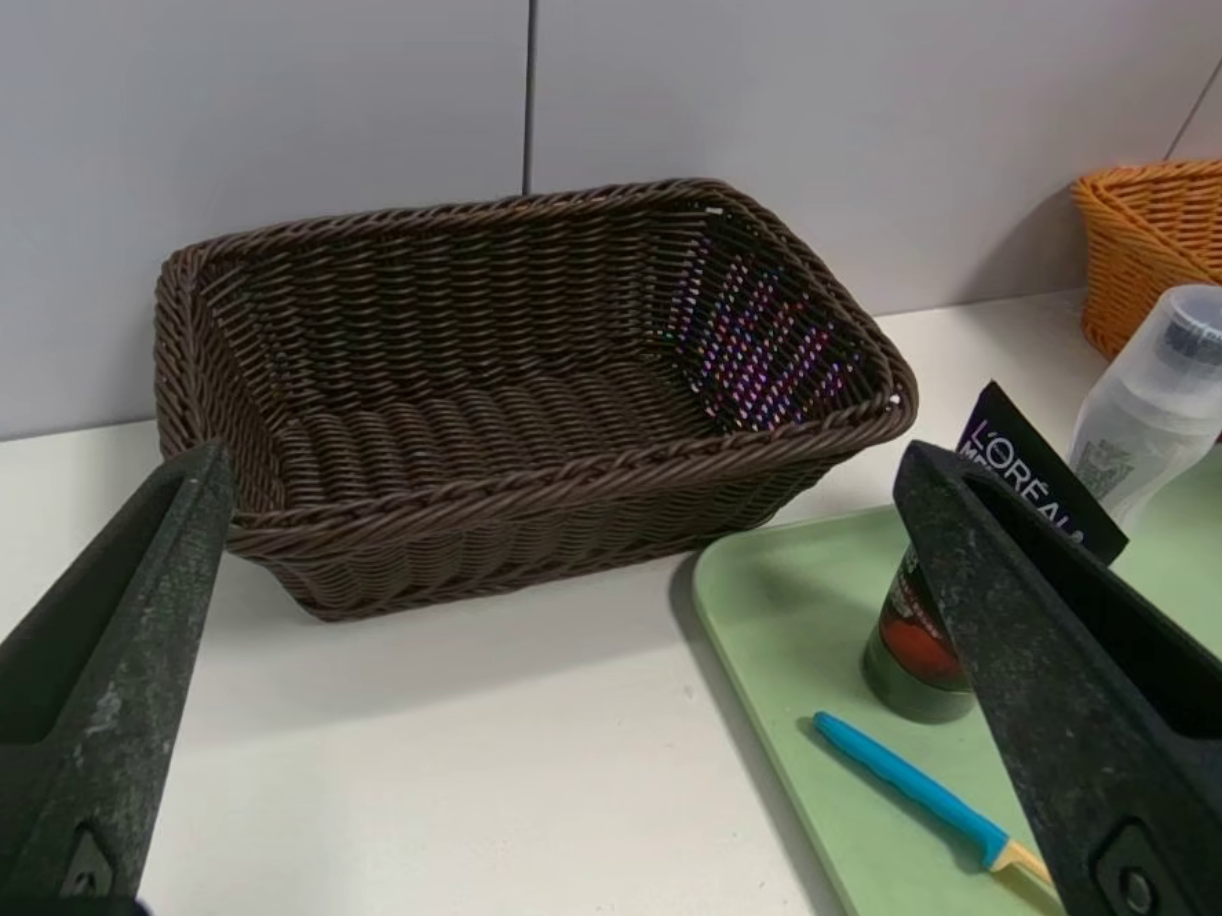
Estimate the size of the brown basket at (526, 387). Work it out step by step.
Actual size ≈ 29.4 cm
Edges: (163, 449), (869, 320)
Size in the image = √((869 − 163)² + (449 − 320)²) = 718 px
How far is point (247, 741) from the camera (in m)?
0.354
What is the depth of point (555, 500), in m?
0.317
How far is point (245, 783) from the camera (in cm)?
34.2
